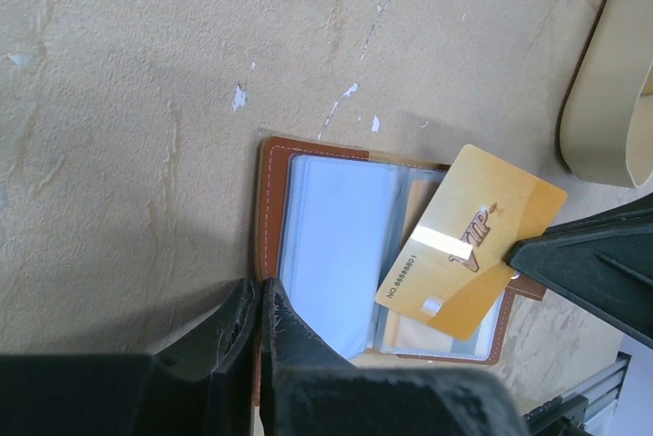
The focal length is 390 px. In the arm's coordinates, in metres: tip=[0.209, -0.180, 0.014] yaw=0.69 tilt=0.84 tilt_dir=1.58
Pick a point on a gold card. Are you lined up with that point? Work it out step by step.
Gold card: pixel (493, 206)
Going straight down, the gripper lands at: (250, 281)
Gap right in the image ≈ 0.103 m
Gap up in the image ≈ 0.027 m
Image right, in the arm's axes = (cos(yaw), sin(yaw)) = (cos(0.69), sin(0.69)) = (0.771, 0.637)
Image up, in the arm's axes = (-sin(yaw), cos(yaw)) = (-0.637, 0.771)
Move = gap right · image right + gap up · image up = 0.103 · (0.771, 0.637) + 0.027 · (-0.637, 0.771) = (0.062, 0.086) m
Target = tip + move = (0.209, -0.180) + (0.062, 0.086) = (0.271, -0.094) m
Length of the move = √(0.062² + 0.086²) = 0.106 m
Lined up (within 0.02 m)? 0.106 ≥ 0.02, so no
